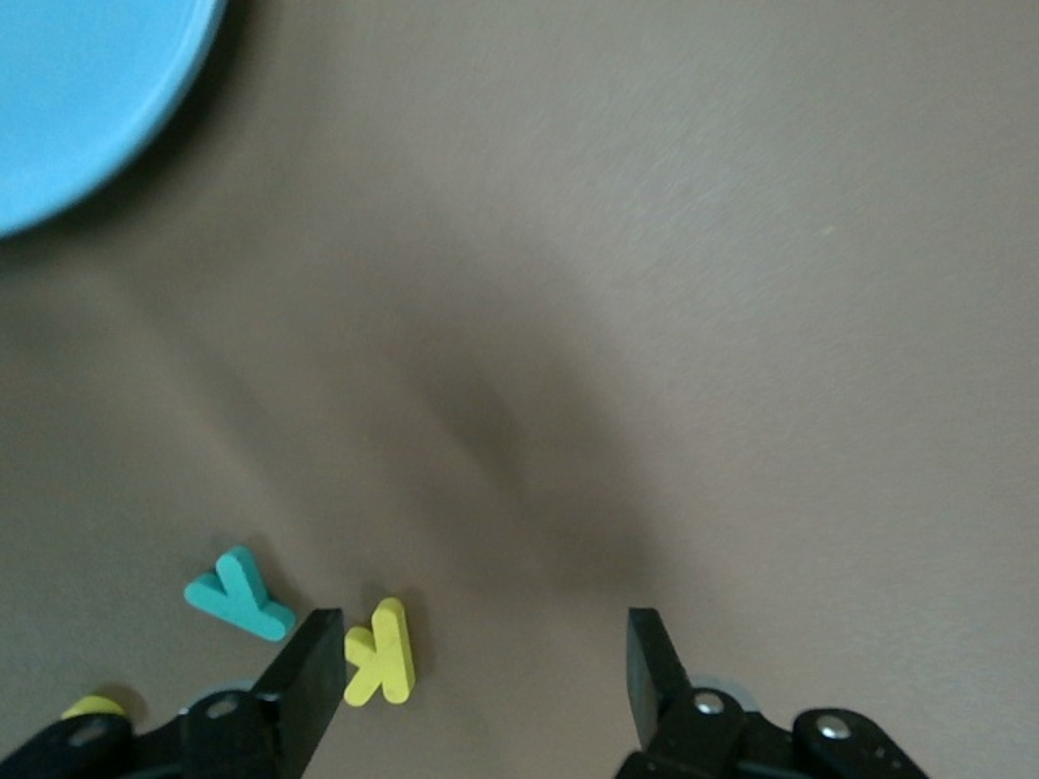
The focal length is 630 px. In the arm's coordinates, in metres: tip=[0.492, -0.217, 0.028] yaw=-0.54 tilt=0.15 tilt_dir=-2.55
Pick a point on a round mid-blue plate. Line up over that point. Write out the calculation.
Round mid-blue plate: at (94, 73)
Where the gripper would land: (499, 566)
Gap right in the picture ~ -0.107 m
Gap up in the picture ~ 0.147 m
Picture right, in the arm's axes = (cos(yaw), sin(yaw)) = (cos(-0.54), sin(-0.54)) = (0.858, -0.514)
Picture up, in the arm's axes = (-sin(yaw), cos(yaw)) = (0.514, 0.858)
Move = gap right * picture right + gap up * picture up = -0.107 * (0.858, -0.514) + 0.147 * (0.514, 0.858) = (-0.016, 0.181) m
New position = tip + move = (0.492, -0.217) + (-0.016, 0.181) = (0.476, -0.036) m
Distance to move = sqrt((-0.016)**2 + 0.181**2) = 0.182 m
Already lined up (within 0.02 m)? 0.182 >= 0.02, so no
